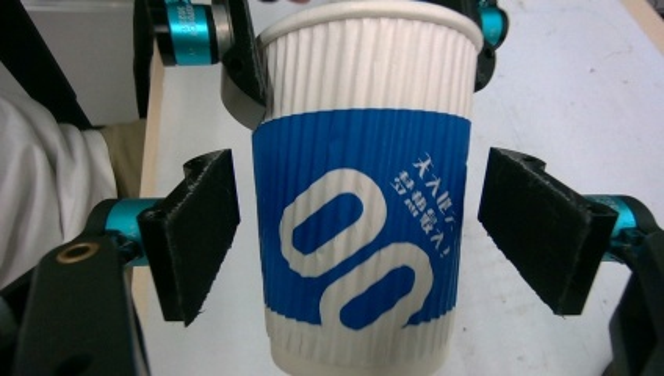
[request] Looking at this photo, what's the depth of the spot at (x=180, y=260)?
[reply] 7.0 centimetres.
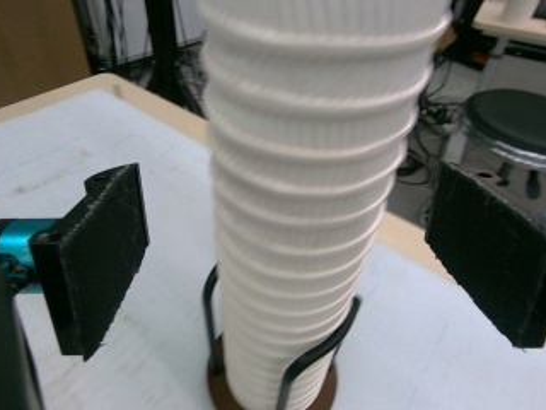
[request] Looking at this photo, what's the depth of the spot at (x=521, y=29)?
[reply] 103.9 centimetres.
